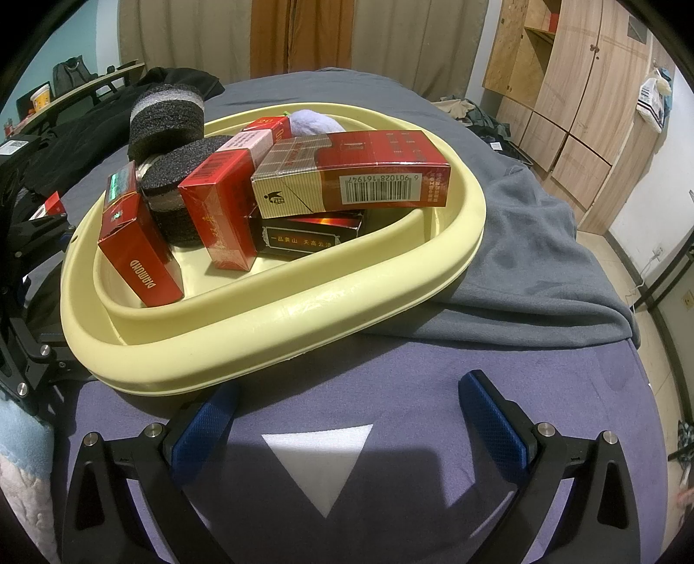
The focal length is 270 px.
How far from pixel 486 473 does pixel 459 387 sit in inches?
1.89

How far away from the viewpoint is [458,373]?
0.133 m

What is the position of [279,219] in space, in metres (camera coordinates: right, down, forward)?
(-0.035, -0.044, 0.135)

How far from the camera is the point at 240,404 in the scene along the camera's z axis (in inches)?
4.62

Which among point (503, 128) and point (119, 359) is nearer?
point (119, 359)

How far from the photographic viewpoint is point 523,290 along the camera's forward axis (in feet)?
0.484

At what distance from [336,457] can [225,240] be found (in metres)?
0.120

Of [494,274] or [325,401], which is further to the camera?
[494,274]

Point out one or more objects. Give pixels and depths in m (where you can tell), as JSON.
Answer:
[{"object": "pale yellow basin", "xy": [303, 312], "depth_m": 0.086}, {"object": "purple plush", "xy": [314, 123]}, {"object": "white triangle", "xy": [319, 460], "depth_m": 0.106}, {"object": "grey blanket", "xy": [520, 260], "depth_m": 0.164}]

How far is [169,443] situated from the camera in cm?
6.6

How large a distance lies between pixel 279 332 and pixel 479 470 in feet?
0.369

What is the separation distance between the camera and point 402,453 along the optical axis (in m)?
0.109

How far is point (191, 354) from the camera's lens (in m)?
0.076

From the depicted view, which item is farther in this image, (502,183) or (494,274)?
(502,183)

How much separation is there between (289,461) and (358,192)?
13.0 centimetres

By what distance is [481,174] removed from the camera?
0.230 meters

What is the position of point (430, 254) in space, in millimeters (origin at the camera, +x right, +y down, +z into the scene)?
(33, -19, 102)

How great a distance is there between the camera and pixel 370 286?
9.3cm
